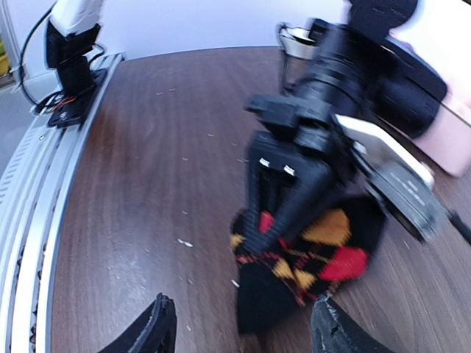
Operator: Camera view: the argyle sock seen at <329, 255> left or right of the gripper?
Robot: right
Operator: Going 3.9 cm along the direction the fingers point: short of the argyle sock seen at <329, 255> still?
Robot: Yes.
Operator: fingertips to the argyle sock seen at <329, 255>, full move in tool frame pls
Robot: Right: 7.0 cm, then down: 4.6 cm, then forward: 8.0 cm.
